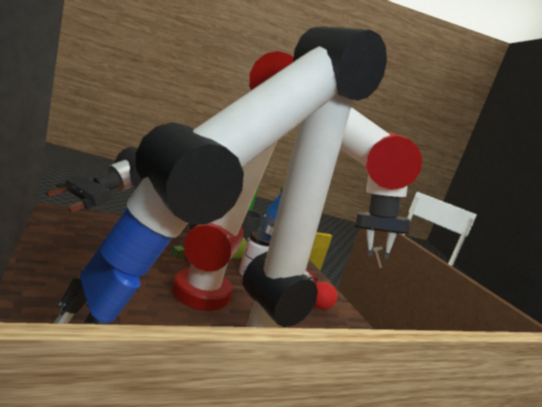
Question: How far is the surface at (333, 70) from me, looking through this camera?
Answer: 523 millimeters.

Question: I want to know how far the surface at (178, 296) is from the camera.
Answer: 852 millimeters.

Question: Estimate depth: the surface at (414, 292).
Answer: 1291 millimeters.

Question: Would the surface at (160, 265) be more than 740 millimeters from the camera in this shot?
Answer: Yes.

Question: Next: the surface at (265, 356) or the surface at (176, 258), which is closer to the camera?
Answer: The surface at (265, 356).

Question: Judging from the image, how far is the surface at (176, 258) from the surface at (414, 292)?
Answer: 774 millimeters.

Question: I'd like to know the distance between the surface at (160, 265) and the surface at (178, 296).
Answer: 155 millimeters.

